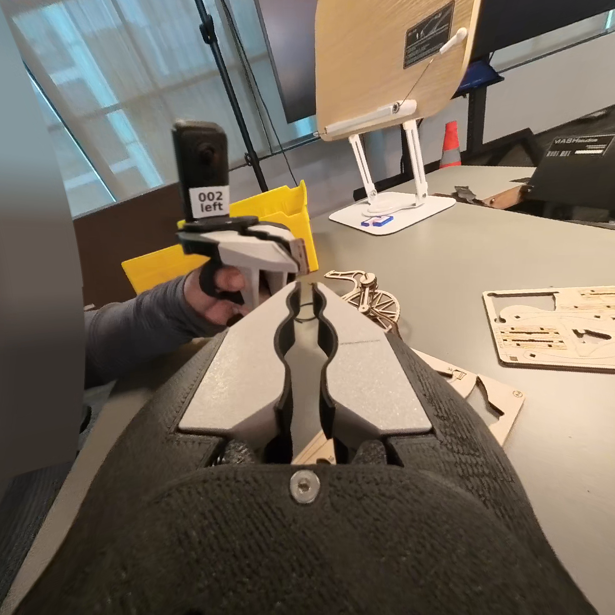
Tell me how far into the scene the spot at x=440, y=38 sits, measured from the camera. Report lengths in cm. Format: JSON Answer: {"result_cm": 30.5}
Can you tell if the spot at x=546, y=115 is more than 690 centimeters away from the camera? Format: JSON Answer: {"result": false}
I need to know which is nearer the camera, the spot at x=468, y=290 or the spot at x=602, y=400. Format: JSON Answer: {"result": "spot at x=602, y=400"}
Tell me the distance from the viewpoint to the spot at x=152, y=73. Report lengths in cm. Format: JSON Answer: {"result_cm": 204.9}
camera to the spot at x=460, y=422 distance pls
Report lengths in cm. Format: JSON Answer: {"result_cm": 6.5}
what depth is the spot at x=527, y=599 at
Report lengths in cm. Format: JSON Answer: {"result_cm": 3.8}
